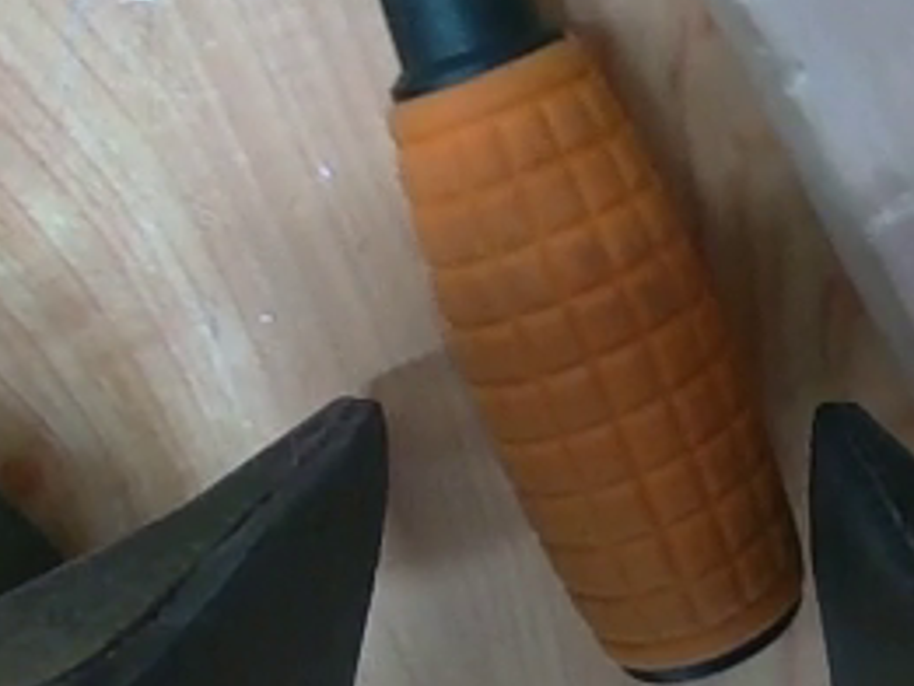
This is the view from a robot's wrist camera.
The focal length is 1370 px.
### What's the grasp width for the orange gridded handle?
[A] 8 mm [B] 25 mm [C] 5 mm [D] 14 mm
B

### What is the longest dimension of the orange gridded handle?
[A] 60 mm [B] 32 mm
A

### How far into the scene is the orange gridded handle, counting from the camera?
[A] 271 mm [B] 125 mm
B

